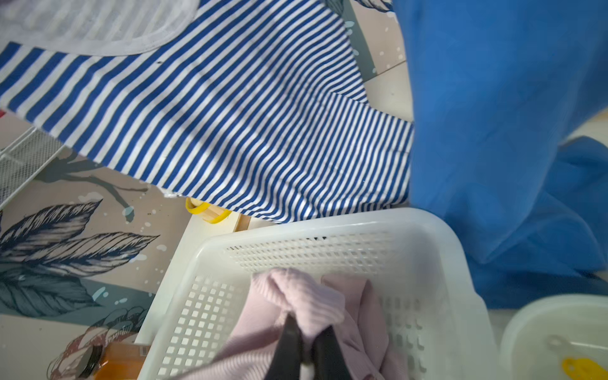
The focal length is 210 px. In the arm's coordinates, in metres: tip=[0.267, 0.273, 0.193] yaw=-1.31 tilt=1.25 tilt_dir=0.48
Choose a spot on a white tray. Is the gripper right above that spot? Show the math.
White tray: at (526, 329)
Going straight down, the gripper lands at: (306, 309)
Error right in the image ≈ 0.089 m
Error up in the image ≈ 0.003 m
Image right, in the arm's axes = (cos(yaw), sin(yaw)) = (cos(-1.31), sin(-1.31)) = (0.258, -0.966)
Image up, in the arm's axes = (-sin(yaw), cos(yaw)) = (0.966, 0.258)
Move = error right * image right + error up * image up = 0.089 * (0.258, -0.966) + 0.003 * (0.966, 0.258) = (0.026, -0.085) m
Goal = tip + move = (0.267, 0.273) + (0.026, -0.085) = (0.293, 0.188) m
Distance to move = sqrt(0.026^2 + (-0.085)^2) = 0.089 m
Lined up (within 0.02 m)? 0.089 >= 0.02, so no
